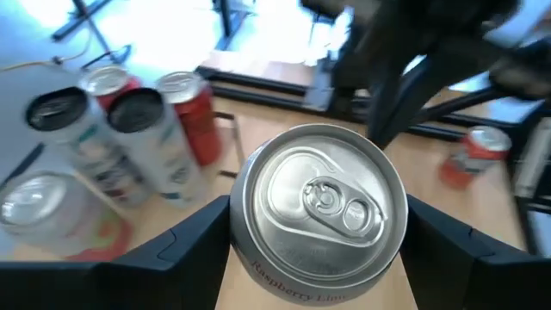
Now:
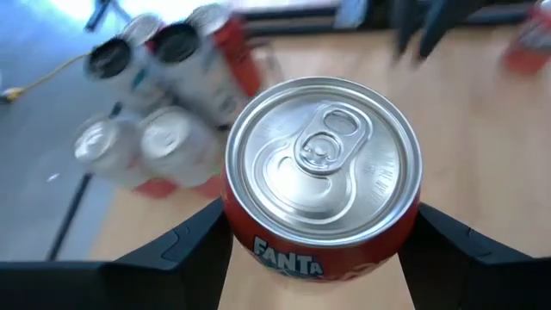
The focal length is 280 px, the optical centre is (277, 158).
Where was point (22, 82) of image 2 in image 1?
out of view
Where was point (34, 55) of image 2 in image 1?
out of view
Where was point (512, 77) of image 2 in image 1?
[445, 187]
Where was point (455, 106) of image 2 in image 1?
hidden
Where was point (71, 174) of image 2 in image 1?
out of view
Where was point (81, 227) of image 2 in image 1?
out of view
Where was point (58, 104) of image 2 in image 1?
out of view
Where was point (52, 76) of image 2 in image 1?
out of view
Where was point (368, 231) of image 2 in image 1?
moved
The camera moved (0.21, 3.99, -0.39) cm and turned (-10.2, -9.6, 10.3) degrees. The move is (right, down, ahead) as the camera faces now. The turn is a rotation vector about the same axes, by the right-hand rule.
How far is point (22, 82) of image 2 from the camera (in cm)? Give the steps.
Same point in image 1: out of view, so can't triangulate
Depth: about 208.6 cm
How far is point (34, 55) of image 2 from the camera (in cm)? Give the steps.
Same point in image 1: out of view, so can't triangulate
Depth: about 219.6 cm
